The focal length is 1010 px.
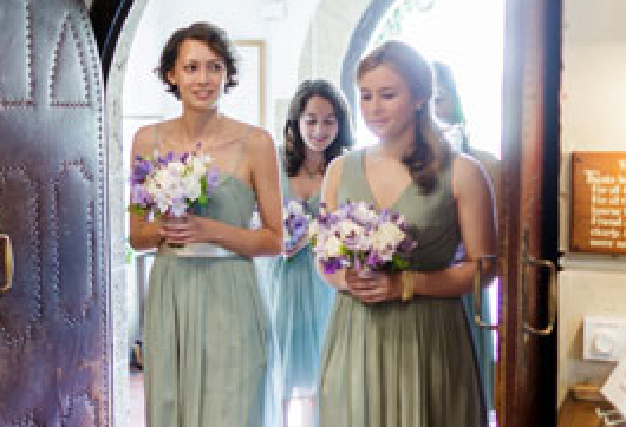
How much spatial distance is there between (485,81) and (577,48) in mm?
5798

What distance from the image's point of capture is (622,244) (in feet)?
8.43

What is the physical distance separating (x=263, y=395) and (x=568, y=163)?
46.1 inches

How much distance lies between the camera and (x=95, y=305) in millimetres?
3428

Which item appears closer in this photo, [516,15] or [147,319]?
[516,15]

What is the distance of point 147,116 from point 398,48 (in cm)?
510

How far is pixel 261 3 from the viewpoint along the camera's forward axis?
8.31m

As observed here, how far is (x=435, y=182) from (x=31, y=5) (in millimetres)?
1320

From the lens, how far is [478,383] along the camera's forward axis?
9.90 ft

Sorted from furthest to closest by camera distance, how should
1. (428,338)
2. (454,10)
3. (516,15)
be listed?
(454,10)
(428,338)
(516,15)

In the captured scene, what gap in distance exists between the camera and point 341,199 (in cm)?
305

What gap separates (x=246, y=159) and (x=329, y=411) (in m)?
0.80

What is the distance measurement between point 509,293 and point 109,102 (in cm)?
199

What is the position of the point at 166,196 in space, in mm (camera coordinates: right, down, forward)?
(-440, -50, 2987)

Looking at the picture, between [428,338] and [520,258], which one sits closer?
[520,258]

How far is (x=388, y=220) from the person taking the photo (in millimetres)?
2826

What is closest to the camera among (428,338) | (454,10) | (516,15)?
(516,15)

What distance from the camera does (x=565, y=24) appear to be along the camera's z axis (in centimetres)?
258

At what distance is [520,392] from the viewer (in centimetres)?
222

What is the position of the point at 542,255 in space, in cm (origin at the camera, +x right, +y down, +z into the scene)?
(60, 11, 275)

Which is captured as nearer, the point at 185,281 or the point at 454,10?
the point at 185,281

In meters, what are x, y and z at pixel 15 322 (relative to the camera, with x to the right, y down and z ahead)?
(-0.89, 0.33, 2.96)

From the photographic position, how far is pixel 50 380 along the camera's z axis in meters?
3.17
